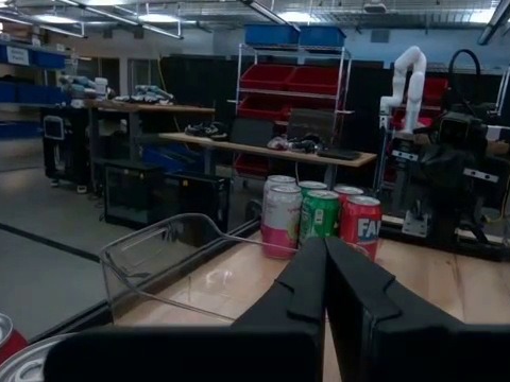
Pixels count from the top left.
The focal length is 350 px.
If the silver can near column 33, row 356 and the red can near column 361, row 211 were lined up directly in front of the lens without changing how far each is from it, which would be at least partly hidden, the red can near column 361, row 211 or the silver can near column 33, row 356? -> the red can
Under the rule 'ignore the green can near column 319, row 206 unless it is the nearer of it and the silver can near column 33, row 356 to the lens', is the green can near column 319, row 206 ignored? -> yes
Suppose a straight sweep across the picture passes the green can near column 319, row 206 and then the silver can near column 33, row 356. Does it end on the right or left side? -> left
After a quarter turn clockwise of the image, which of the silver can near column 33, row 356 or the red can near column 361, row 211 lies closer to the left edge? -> the silver can
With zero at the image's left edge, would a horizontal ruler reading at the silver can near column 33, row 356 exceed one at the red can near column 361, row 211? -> no
